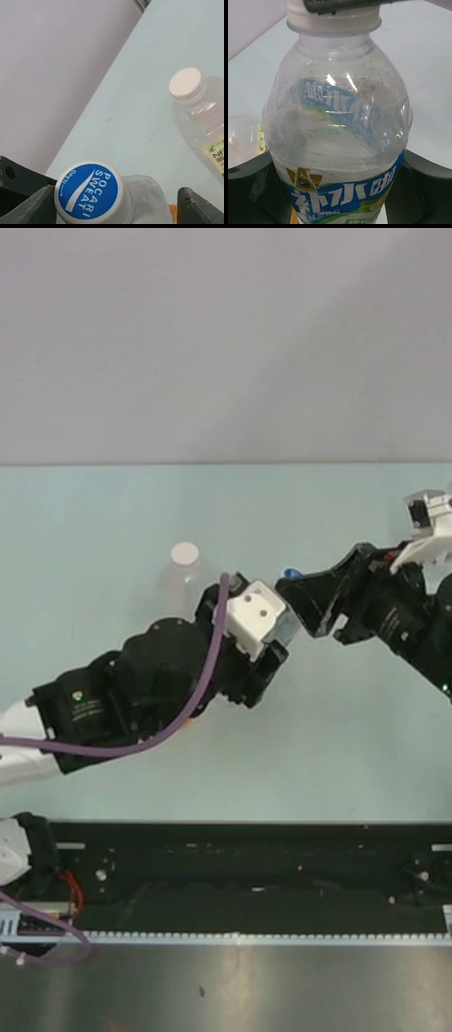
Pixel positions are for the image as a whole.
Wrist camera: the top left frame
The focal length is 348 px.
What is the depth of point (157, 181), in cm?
62.3
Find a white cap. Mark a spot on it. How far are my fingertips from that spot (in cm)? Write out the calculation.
Where the fingertips would meet: at (116, 195), depth: about 14.9 cm
White cap: at (186, 81), depth: about 37.3 cm
Ahead = object depth - fingertip depth = 37.3 - 14.9 = 22.4 cm
Right of the fingertips: about 7.4 cm
Down from the fingertips: about -9.7 cm
Total distance = sqrt(ahead^2 + right^2 + down^2) = sqrt(22.4^2 + 7.4^2 + (-9.7)^2) = 25.5 cm
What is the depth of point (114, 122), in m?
0.768
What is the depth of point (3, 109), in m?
0.779
